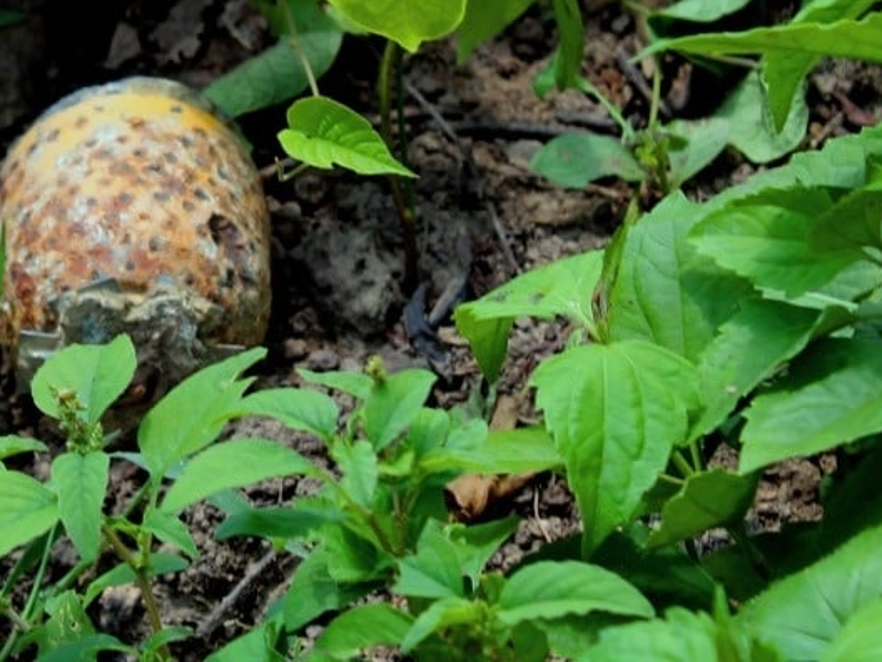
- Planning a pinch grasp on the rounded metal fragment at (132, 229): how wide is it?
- 0.075 m
